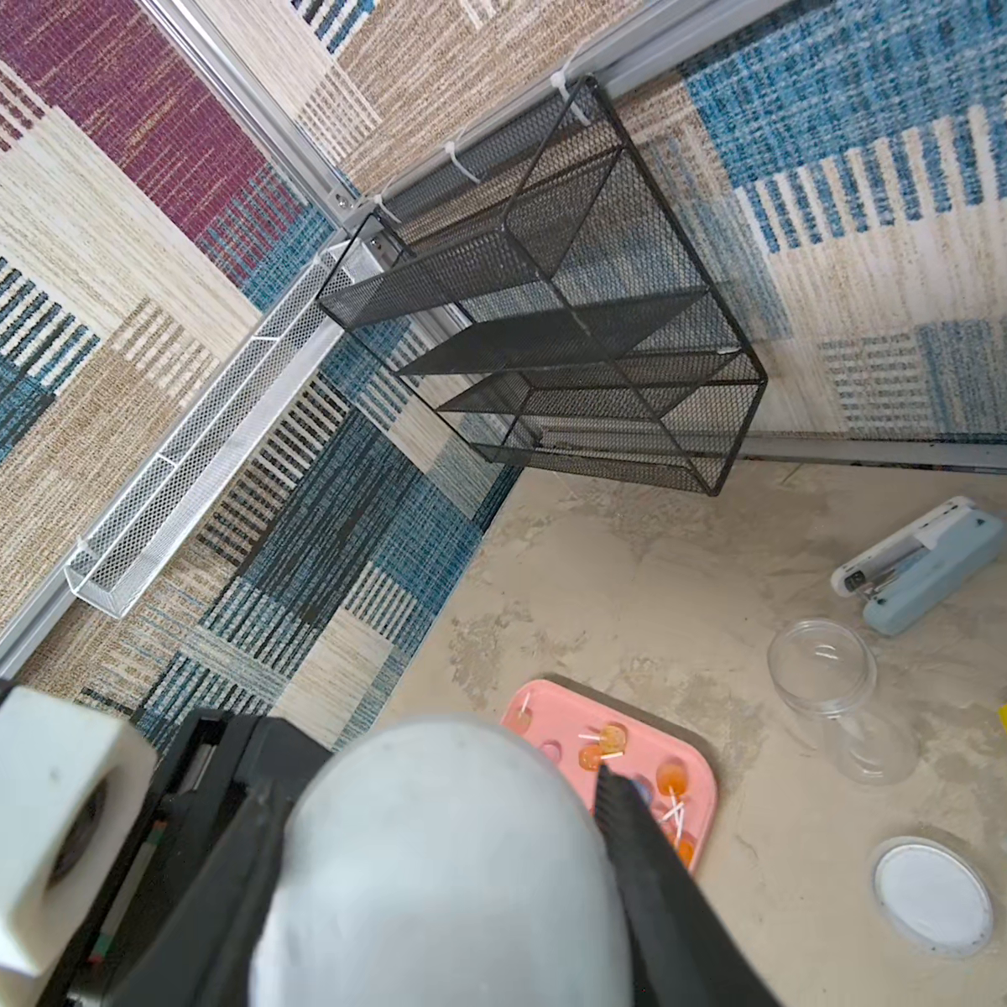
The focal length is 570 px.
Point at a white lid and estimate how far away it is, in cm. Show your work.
Position in the image: (929, 889)
Opposite edges: (895, 928), (967, 863)
Size in pixels = √((967 − 895)² + (928 − 863)²) = 97 px
Physical size ≈ 5.4 cm
Depth = focal length × physical size ÷ size in pixels = 570 × 5.4 ÷ 97 = 31.7 cm
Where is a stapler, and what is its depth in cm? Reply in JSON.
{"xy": [923, 560], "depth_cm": 40.3}
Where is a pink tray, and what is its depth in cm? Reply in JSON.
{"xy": [565, 715], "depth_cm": 55.3}
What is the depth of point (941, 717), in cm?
37.1
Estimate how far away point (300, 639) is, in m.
0.749
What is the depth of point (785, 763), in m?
0.416
